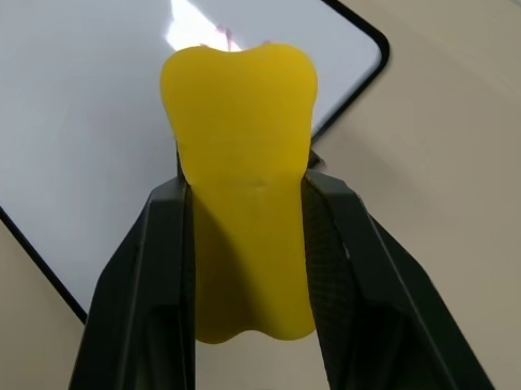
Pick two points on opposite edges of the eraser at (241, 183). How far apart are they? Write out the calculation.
Actual span ~ 6.2 cm
Edges: (238, 51), (246, 330)
Span in the image = sqrt((246 - 238)**2 + (330 - 51)**2) = 279 px
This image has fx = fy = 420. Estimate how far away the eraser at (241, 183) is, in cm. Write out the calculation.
Depth = focal length * actual span / span in the image = 420 * 6.2 / 279 = 9.3 cm
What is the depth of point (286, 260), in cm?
9.1
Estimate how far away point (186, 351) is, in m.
0.066
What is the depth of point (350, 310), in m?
0.065
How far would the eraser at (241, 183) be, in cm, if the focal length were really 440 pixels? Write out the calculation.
Depth = focal length * actual span / span in the image = 440 * 6.2 / 279 = 9.8 cm
